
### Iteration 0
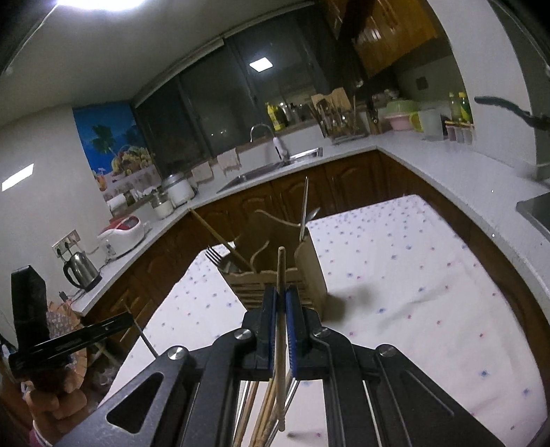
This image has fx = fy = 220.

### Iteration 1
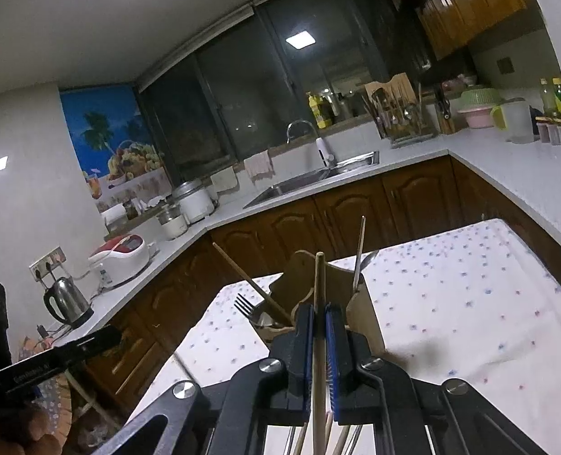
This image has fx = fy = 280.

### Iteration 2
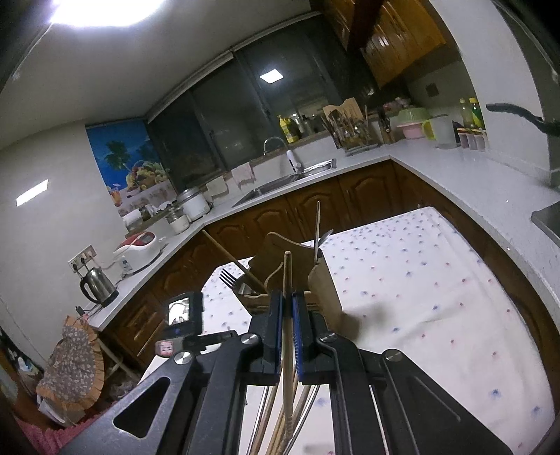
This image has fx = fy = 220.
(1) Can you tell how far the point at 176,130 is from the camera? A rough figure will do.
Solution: ~2.0 m
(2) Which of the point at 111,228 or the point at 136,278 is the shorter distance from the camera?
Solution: the point at 136,278
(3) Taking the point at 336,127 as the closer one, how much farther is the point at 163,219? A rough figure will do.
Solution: ~0.4 m
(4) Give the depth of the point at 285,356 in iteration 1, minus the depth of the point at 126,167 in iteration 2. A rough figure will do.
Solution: -1.6 m
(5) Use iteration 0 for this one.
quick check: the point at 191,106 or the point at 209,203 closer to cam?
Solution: the point at 209,203
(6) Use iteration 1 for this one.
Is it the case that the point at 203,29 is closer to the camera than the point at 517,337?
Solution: no
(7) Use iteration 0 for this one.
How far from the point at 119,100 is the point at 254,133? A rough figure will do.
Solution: ~1.7 m
